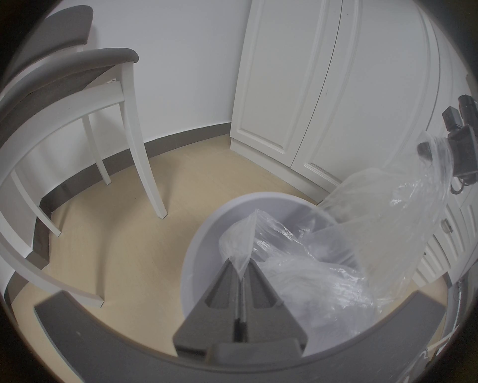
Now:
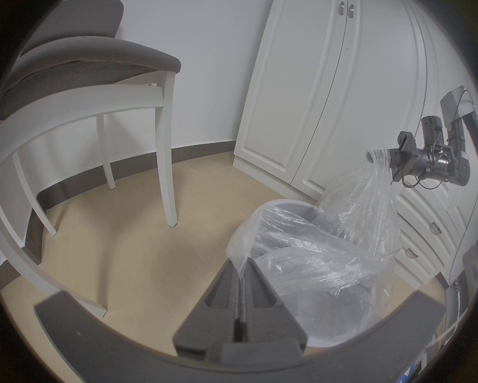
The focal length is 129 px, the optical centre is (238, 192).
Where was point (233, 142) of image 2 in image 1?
[228, 124]
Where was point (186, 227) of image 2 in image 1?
[175, 218]
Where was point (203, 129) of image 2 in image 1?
[196, 113]
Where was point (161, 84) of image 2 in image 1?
[119, 78]
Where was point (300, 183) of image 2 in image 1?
[301, 166]
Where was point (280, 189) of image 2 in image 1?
[279, 172]
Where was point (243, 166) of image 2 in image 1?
[240, 148]
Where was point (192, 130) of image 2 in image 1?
[184, 115]
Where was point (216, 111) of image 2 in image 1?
[208, 92]
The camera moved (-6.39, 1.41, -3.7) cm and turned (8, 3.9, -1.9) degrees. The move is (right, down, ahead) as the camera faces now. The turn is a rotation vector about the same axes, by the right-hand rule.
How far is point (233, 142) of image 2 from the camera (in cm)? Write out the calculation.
Same point in image 1: (228, 124)
Lens distortion: too large to triangulate
Estimated depth ≈ 106.1 cm
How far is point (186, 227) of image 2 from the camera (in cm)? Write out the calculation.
Same point in image 1: (175, 218)
Lens distortion: too large to triangulate
Estimated depth ≈ 40.6 cm
